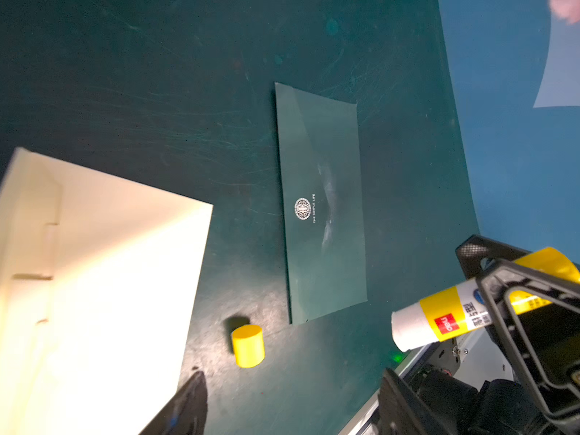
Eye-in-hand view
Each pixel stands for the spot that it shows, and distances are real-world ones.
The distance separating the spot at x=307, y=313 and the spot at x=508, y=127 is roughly 41.1 cm.
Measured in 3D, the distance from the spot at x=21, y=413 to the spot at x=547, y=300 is 31.2 cm.
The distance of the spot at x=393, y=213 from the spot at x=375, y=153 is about 7.9 cm.
